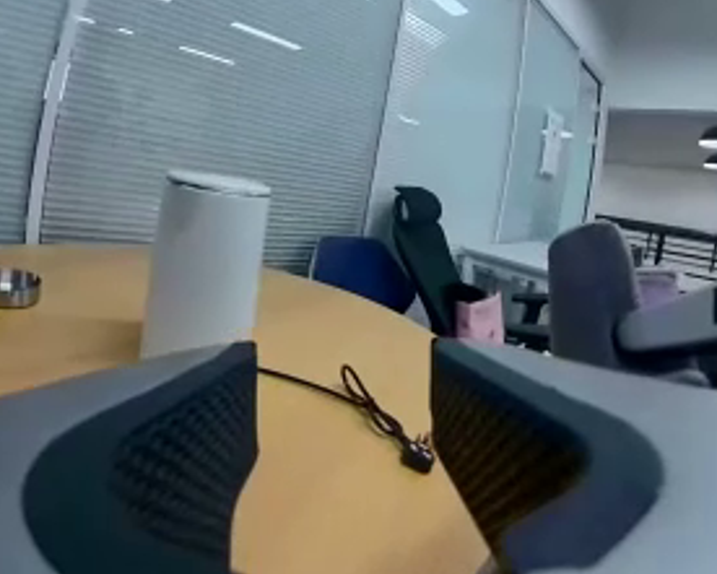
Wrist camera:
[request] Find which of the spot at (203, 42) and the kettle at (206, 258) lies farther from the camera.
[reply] spot at (203, 42)
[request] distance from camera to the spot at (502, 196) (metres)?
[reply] 2.25
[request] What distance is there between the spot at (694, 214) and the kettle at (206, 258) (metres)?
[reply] 6.31
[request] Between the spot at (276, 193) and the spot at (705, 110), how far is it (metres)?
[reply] 4.42
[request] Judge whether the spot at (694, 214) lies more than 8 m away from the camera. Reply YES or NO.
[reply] NO
